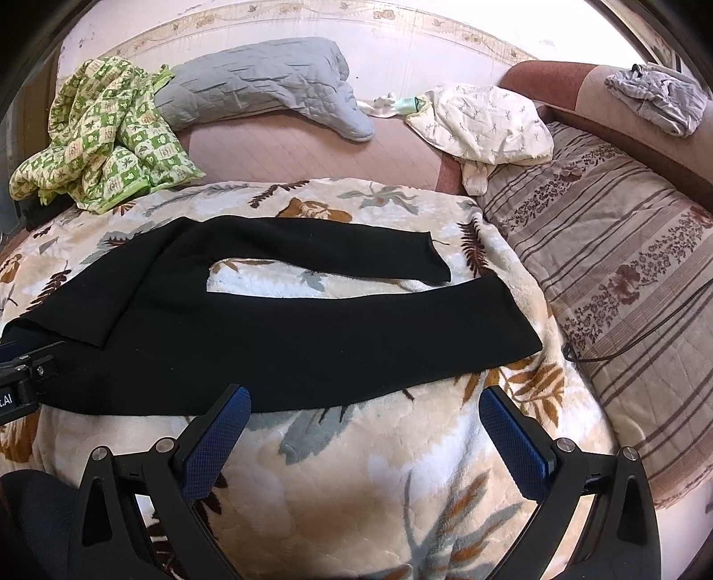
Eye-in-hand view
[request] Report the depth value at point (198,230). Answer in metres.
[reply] About 0.290 metres
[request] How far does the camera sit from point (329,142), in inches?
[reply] About 21.4 inches
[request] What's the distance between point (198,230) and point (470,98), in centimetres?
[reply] About 67.8 centimetres
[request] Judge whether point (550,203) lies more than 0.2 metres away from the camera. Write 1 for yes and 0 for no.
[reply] 1
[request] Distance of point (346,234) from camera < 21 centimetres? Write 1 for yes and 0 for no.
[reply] 0
